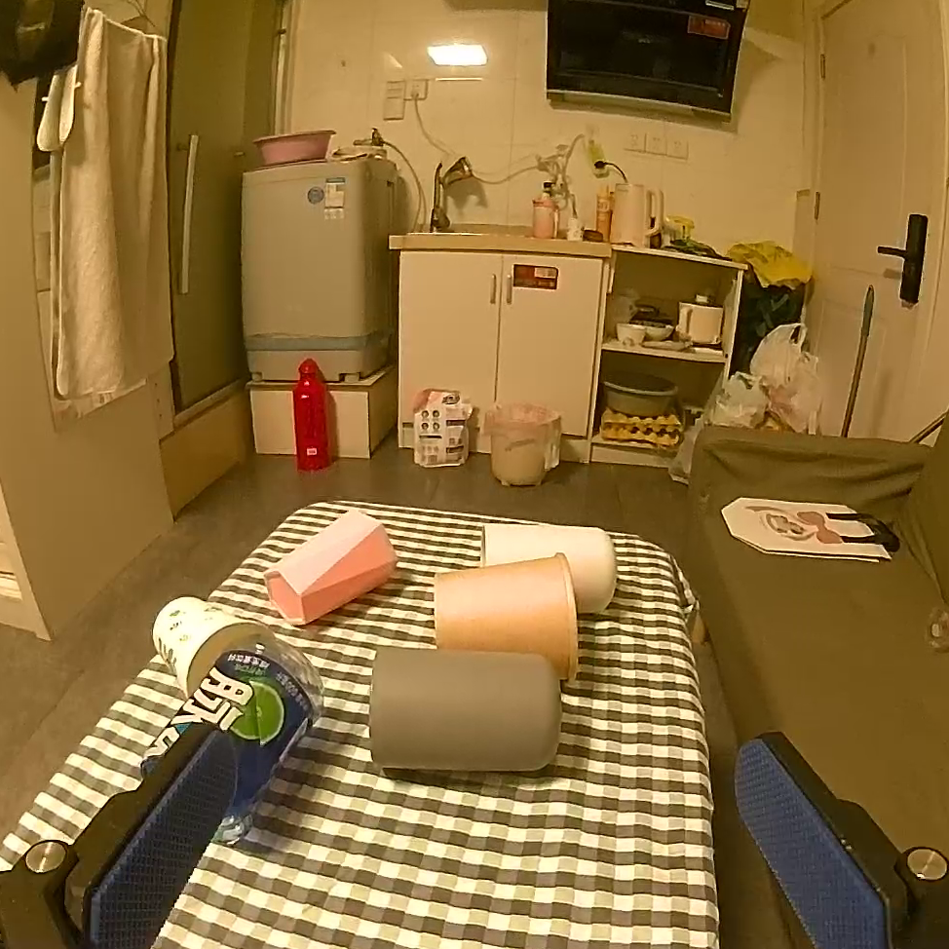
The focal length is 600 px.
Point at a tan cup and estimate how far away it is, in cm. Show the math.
Position in the image: (510, 601)
Endpoints: (435, 617), (577, 617)
Size in the image = 577 - 435 = 142 px
Physical size ~ 8.9 cm
Depth = focal length * physical size / size in the image = 600 * 8.9 / 142 = 37.6 cm
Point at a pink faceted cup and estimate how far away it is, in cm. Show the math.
Position in the image: (335, 564)
Endpoints: (275, 605), (387, 534)
Size in the image = sqrt((387 - 275)**2 + (605 - 534)**2) = 133 px
Physical size ~ 10.6 cm
Depth = focal length * physical size / size in the image = 600 * 10.6 / 133 = 47.8 cm
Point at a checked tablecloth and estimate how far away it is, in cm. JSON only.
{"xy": [451, 933], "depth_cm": 24.7}
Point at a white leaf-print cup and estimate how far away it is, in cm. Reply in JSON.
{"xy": [194, 638], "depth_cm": 33.3}
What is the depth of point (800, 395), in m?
1.85
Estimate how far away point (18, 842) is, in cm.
24.3
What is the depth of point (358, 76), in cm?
184.8
